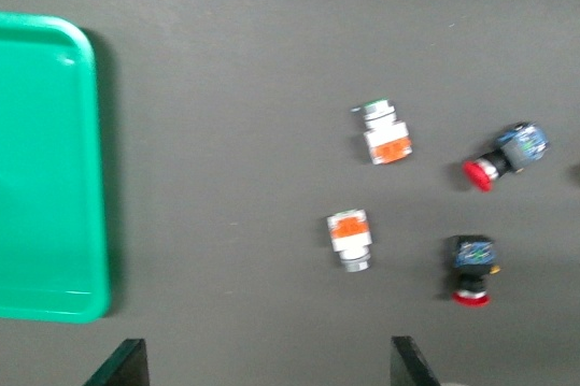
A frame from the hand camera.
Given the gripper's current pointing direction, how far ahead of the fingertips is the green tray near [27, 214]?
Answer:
313 mm.
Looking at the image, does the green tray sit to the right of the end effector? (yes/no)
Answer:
No.
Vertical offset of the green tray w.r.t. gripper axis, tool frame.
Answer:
Up 27 mm.
